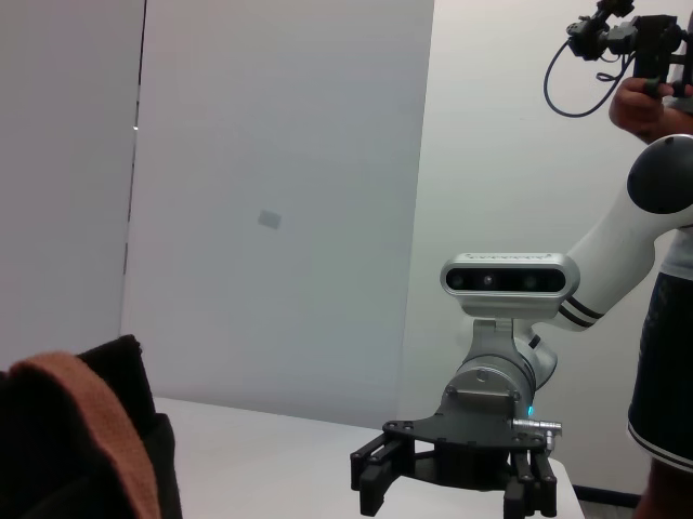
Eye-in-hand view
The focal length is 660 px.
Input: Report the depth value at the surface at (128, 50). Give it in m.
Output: Approximately 0.822 m
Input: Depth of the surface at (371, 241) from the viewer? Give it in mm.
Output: Approximately 825 mm
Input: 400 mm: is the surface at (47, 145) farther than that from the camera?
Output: Yes
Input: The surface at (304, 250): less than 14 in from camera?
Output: No
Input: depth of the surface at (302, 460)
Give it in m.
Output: Approximately 0.664 m
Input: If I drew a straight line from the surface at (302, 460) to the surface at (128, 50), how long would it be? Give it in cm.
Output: Approximately 53.6 cm
